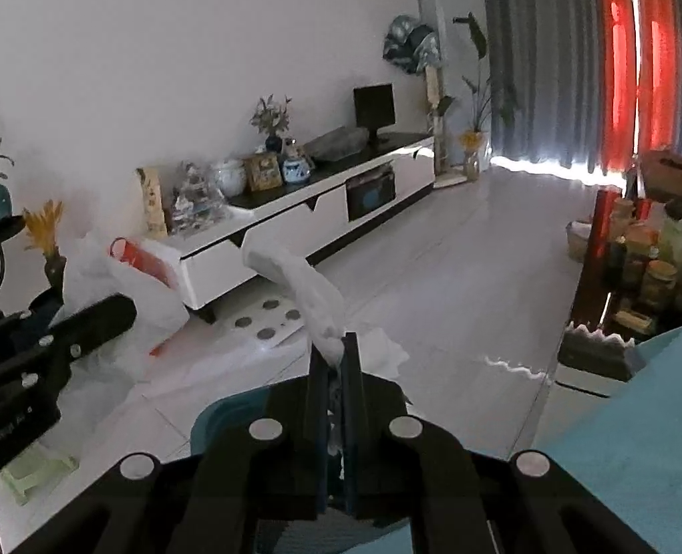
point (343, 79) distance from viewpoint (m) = 2.5
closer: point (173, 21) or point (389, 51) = point (173, 21)
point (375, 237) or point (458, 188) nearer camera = point (375, 237)
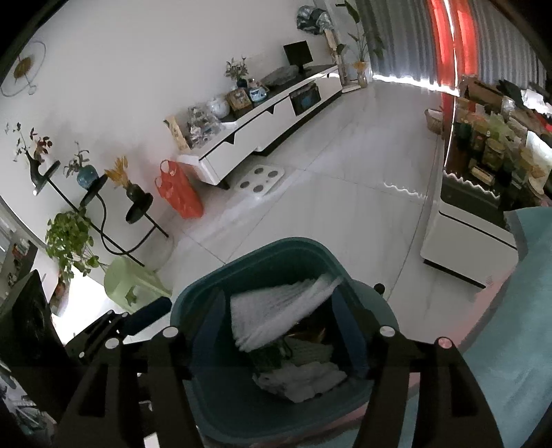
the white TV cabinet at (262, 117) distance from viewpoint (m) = 1.5
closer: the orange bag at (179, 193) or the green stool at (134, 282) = green stool
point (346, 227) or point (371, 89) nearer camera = point (346, 227)
